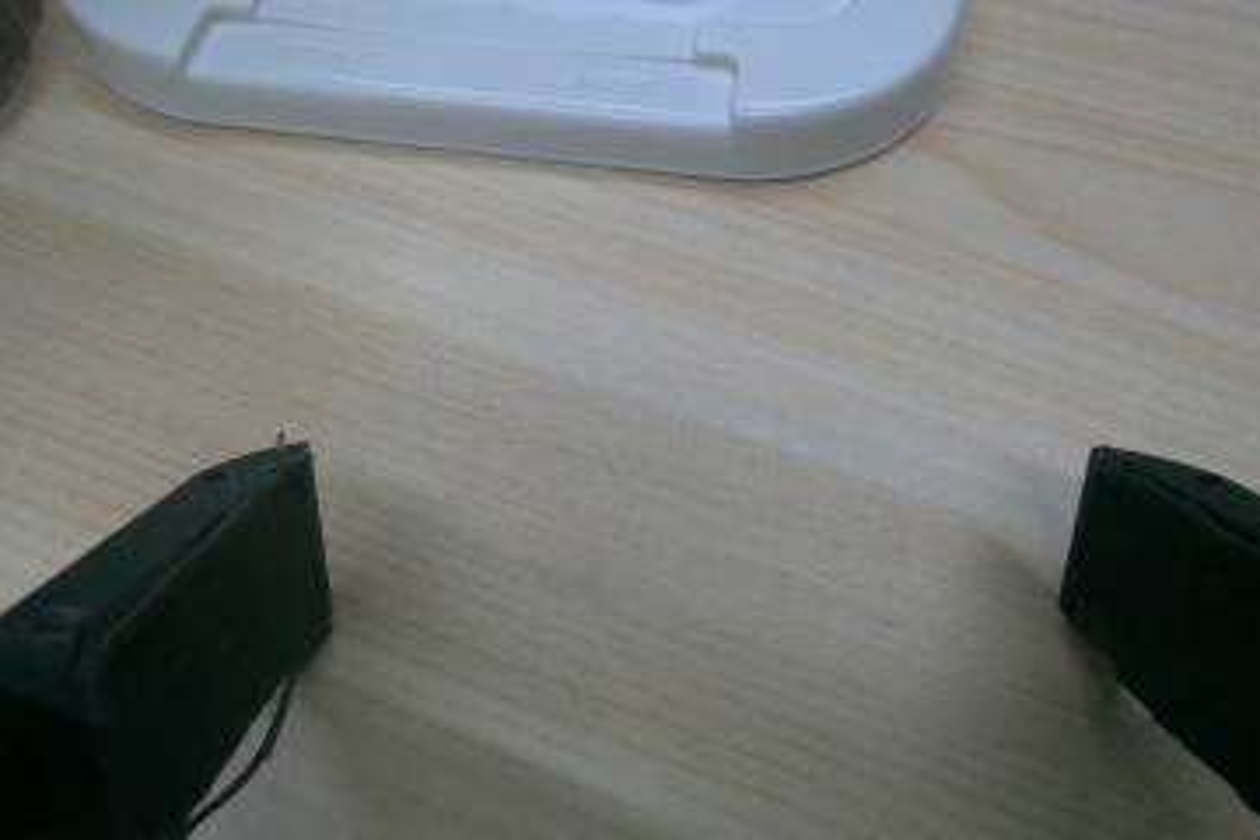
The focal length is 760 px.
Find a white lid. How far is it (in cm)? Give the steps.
Pixel: (551, 68)
Edge pixels: (120, 91), (943, 91)
Apparent size = 943 − 120 = 823 px
True size ≈ 14.6 cm
Distance from the camera = focal length × true size / apparent size = 760 × 14.6 / 823 = 13.5 cm
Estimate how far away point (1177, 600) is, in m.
0.069
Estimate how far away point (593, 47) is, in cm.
13.1
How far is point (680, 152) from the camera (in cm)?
12.6
